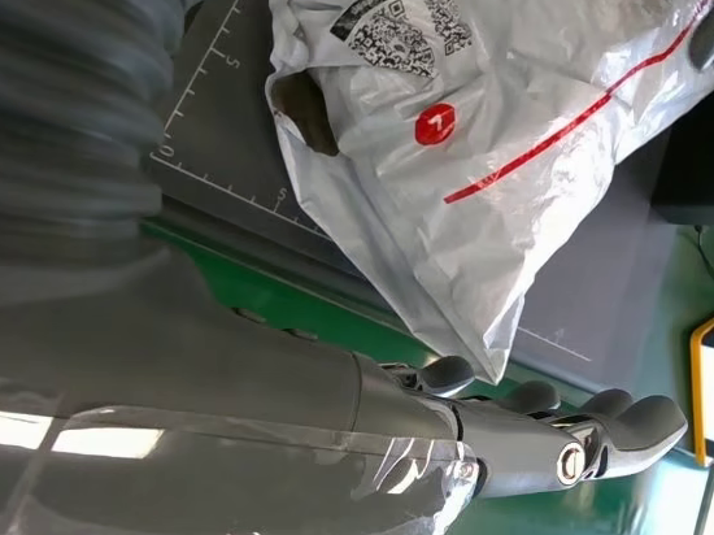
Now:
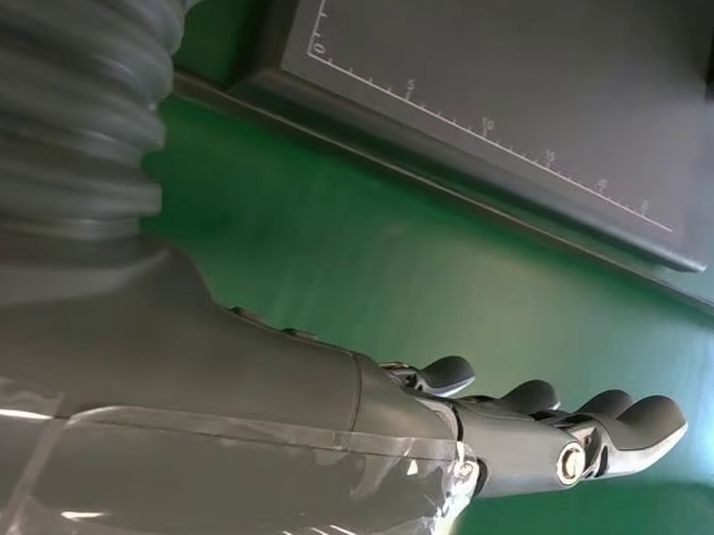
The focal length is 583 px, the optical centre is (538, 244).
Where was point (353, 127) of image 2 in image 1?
[206, 236]
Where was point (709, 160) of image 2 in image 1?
[644, 285]
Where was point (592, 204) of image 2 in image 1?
hidden
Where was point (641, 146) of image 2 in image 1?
[565, 269]
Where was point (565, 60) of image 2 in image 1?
hidden
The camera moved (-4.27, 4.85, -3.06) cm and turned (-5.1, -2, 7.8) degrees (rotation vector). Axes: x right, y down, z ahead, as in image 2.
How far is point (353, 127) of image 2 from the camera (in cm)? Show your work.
In image 1: (206, 236)
Lens distortion: small
Corrected for the turn = (206, 236) rotated by (5.1, 2, -7.8) degrees = (230, 228)
Disparity in x = 230 - 353 = -123 px
Pixels from centre = 230 - 538 = -308 px
Depth = (focal length * move right - pixels from centre * move ahead) / disparity = (583 * (-4.27) - (-308) * (-3.06)) / (-123) = (-2489.41 - 942.48) / (-123) = -3431.89 / (-123) = 27.9 cm
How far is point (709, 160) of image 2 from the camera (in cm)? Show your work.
In image 1: (644, 285)
Lens distortion: small
Corrected for the turn = (644, 285) rotated by (5.1, 2, -7.8) degrees = (666, 217)
Disparity in y = 217 - 160 = 57 px
Pixels from centre = 217 - 244 = -27 px
Depth = (focal length * move down - pixels from centre * move ahead) / disparity = (583 * 4.85 - (-27) * (-3.06)) / 57 = (2827.55 - 82.62) / 57 = 2744.93 / 57 = 48.2 cm
